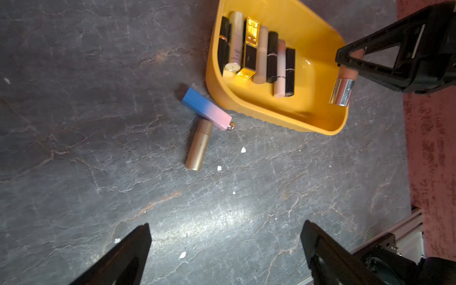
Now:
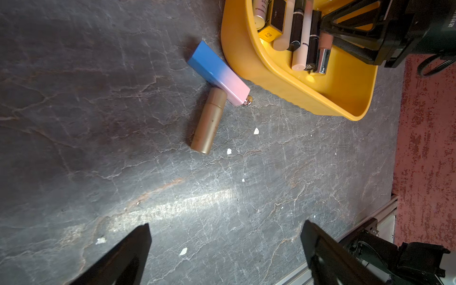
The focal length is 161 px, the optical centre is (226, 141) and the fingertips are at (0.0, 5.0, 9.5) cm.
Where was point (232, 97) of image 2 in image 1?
[216, 124]
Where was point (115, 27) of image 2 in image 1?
[130, 86]
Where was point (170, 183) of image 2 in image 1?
[170, 195]
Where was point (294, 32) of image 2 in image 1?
[270, 69]
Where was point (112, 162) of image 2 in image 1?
[127, 179]
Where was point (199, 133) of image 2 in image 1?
[191, 155]
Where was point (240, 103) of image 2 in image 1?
[224, 128]
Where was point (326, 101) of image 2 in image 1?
[294, 121]
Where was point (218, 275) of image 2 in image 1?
[216, 280]
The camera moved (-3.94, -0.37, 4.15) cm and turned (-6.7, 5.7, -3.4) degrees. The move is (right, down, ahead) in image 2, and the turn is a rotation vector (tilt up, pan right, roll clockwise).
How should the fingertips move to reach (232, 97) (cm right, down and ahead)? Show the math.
In image 1: (216, 124)
Lens distortion: small
Corrected for the turn = (216, 124) rotated by (6.7, -5.7, 3.4) degrees = (201, 103)
Shift in x = 201 - 232 = -31 px
Pixels from centre = 201 - 226 = -25 px
Depth = (focal length * move right - pixels from centre * move ahead) / shift = (161 * (-3.94) - (-25) * 4.15) / (-31) = (-634.34 - (-103.75)) / (-31) = -530.59 / (-31) = 17.1 cm
Right of the camera: about 0.6 cm
Down from the camera: about -4.4 cm
Offset = (right, down, depth) - fingertips = (0.6, -4.4, 17.1) - (0.0, 5.0, 9.5) = (0.6, -9.4, 7.6) cm
If I closed now, would that point be between the fingertips? no
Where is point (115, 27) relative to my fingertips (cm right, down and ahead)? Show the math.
In image 1: (130, 86)
Lens distortion: small
Corrected for the turn = (130, 86) rotated by (6.7, -5.7, 3.4) degrees = (105, 52)
Shift in y = 52 - 27 = 25 px
Pixels from centre = 52 - 141 = -89 px
Depth = (focal length * move down - pixels from centre * move ahead) / shift = (161 * (-0.37) - (-89) * 4.15) / 25 = (-59.57 - (-369.35)) / 25 = 309.78 / 25 = 12.4 cm
Right of the camera: about -8.6 cm
Down from the camera: about -8.3 cm
Offset = (right, down, depth) - fingertips = (-8.6, -8.3, 12.4) - (0.0, 5.0, 9.5) = (-8.6, -13.3, 2.9) cm
If I closed now, would that point be between the fingertips? no
